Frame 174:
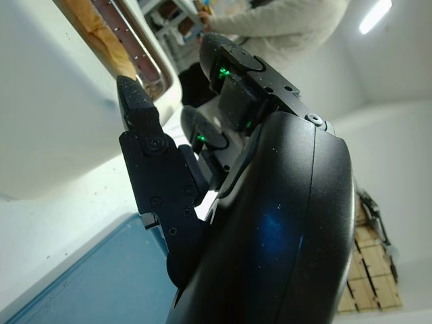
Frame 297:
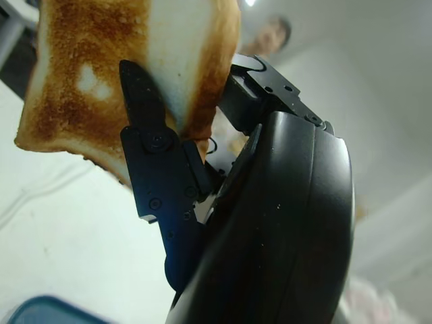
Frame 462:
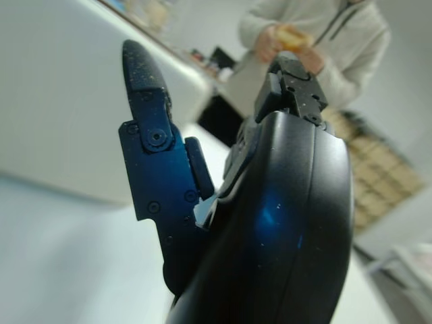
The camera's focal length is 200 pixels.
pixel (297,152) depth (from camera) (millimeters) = 64
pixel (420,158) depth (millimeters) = 2698
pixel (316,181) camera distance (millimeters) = 60
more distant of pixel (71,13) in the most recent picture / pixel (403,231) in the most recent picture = pixel (403,231) in the most recent picture
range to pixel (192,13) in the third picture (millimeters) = 3248
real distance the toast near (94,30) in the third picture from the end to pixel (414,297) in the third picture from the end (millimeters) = 3958
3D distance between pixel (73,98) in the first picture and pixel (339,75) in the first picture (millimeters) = 3855
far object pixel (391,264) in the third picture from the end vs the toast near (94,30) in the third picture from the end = pixel (391,264) in the third picture from the end
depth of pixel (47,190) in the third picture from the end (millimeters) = 178
